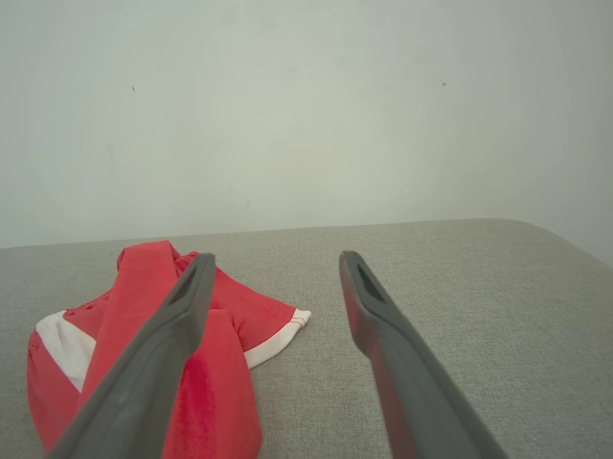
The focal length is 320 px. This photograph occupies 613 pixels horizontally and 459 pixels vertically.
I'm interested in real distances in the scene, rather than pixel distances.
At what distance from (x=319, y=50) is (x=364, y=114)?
0.133 meters

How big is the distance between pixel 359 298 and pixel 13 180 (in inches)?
34.56

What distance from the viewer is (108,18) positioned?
21.66 inches

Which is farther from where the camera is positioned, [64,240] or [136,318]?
[64,240]

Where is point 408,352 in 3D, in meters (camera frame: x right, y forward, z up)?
(0.024, 0.071, -0.029)

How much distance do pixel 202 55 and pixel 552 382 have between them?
65.8cm

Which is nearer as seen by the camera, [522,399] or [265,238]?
[522,399]

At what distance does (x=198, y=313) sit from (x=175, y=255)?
0.230 m

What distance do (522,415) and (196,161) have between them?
621 mm

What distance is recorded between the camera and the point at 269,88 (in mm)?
585

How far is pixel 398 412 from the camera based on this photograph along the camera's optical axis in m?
0.063

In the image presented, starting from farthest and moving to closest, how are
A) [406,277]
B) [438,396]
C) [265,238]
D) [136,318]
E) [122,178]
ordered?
[122,178], [265,238], [406,277], [136,318], [438,396]

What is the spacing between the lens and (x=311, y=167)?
2.064ft

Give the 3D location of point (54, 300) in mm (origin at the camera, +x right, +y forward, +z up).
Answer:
(-292, 335, -82)

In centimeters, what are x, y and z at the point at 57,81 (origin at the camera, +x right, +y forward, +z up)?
(-47.9, 58.3, 28.8)

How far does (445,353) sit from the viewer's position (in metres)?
0.249

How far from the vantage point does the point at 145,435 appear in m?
0.057

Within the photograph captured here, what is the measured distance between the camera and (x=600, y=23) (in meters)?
0.535

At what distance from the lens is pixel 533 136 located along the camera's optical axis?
0.598m

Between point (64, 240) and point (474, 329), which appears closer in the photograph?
point (474, 329)

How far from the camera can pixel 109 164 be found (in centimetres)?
63.4

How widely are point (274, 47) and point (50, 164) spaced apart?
0.525 m

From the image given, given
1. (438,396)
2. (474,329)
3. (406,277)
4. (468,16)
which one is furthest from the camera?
(468,16)
